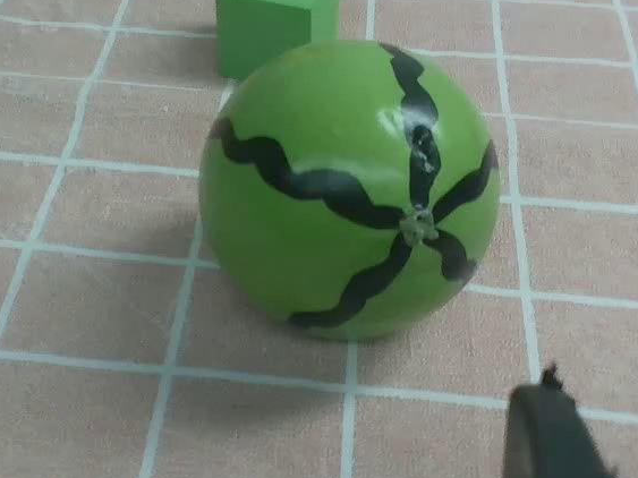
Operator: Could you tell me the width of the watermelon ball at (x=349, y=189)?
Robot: 72 mm.
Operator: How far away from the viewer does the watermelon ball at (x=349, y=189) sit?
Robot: 225 mm.
